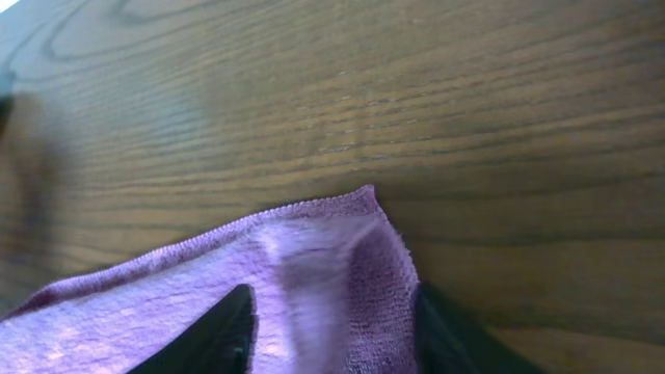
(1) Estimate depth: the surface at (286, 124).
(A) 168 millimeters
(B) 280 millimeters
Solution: A
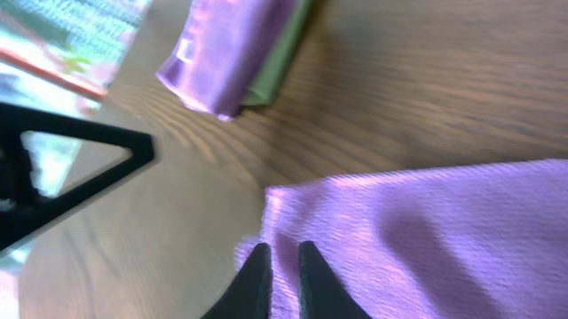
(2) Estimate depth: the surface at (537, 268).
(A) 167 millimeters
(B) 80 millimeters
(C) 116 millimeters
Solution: C
